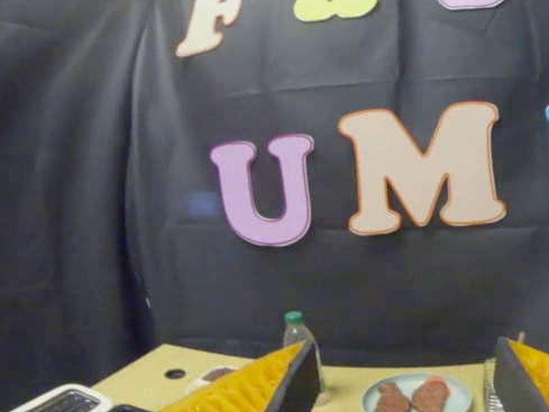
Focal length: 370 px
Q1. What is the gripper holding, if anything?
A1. Nothing

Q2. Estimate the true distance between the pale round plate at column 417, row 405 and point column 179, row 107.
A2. It comes to 1051 millimeters.

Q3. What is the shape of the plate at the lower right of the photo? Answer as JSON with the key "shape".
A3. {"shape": "round"}

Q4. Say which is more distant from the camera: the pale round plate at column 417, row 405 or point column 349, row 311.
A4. Point column 349, row 311 is the farther one.

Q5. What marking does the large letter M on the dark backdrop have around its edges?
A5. The letter M has an orange outline around its edges.

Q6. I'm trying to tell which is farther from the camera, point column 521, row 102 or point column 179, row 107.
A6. The farther one is point column 179, row 107.

